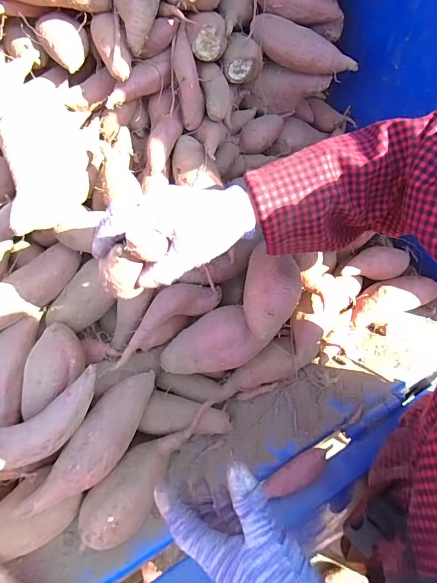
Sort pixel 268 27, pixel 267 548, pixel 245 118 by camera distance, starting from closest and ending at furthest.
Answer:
pixel 267 548, pixel 268 27, pixel 245 118

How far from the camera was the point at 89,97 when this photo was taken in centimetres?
50.3

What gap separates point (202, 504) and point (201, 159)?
1.377ft

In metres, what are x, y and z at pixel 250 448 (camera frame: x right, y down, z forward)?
(0.046, 0.205, 0.541)

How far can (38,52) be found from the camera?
18.68 inches

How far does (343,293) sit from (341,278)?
26 mm

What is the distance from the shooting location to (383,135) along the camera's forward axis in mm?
316

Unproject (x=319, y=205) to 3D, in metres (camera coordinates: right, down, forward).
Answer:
(0.097, -0.085, 0.326)

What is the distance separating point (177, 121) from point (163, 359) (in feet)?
1.150

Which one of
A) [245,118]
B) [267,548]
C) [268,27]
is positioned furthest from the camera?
[245,118]

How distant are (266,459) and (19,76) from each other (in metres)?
0.649

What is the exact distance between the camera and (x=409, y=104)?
50.2 cm

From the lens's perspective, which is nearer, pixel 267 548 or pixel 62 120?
pixel 267 548

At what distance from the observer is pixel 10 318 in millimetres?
497

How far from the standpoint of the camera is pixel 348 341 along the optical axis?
61.3 cm

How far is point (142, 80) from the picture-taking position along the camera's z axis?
0.484 m

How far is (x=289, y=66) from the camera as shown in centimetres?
49.6

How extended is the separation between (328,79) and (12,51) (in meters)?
0.476

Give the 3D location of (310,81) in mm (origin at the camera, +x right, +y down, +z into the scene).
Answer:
(148, -338, 510)

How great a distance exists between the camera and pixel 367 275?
23.91 inches

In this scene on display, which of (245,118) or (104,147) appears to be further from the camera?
(245,118)

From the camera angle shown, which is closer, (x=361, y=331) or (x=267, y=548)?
(x=267, y=548)

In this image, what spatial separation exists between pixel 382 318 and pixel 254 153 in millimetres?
360
